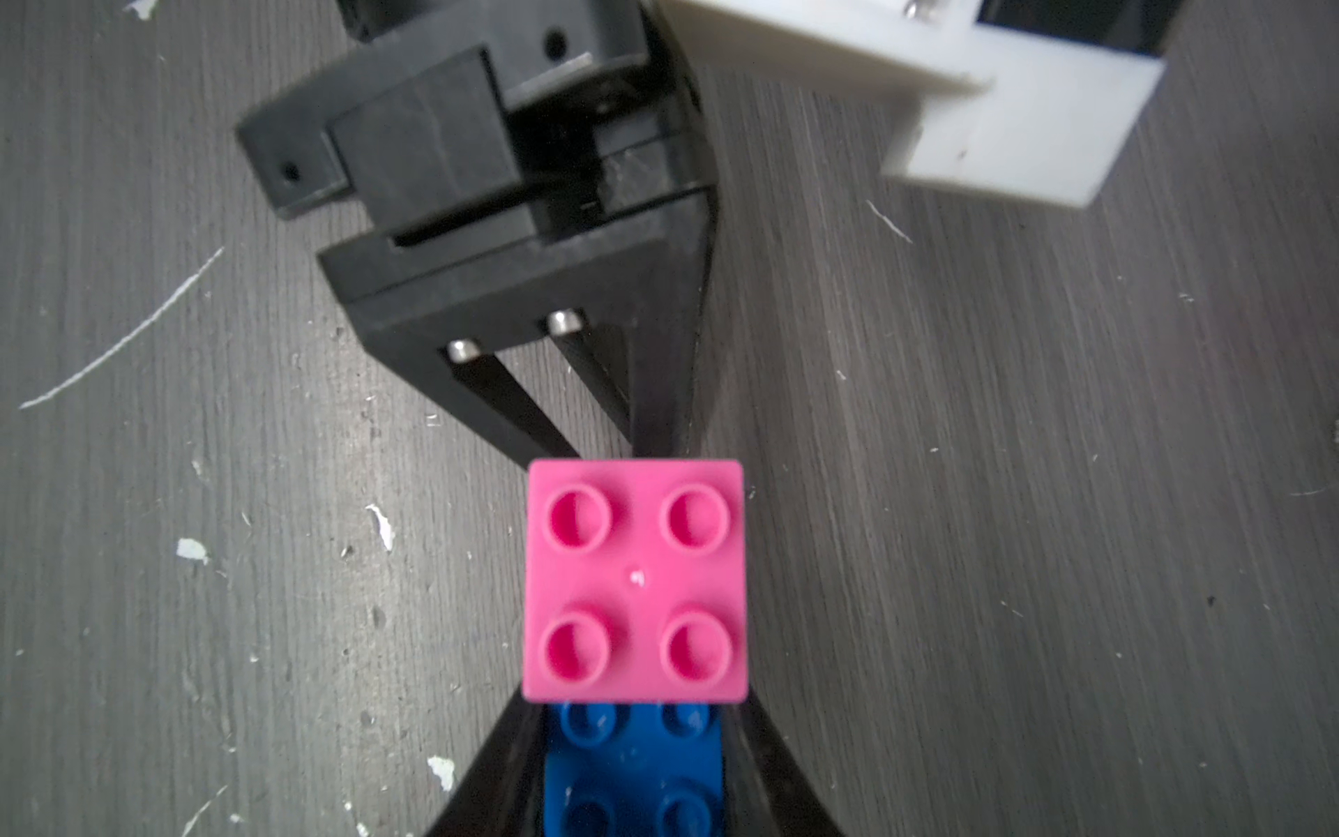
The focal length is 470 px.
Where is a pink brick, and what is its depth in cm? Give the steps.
Position in the image: (634, 536)
Edge pixels: (526, 581), (745, 581)
Size in pixels = 745 - 526 = 219 px
Physical size ≈ 3.3 cm
Depth = focal length × physical size / size in pixels = 470 × 3.3 / 219 = 7.1 cm
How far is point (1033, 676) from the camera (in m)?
0.16
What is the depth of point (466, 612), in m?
0.15
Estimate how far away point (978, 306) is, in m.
0.18
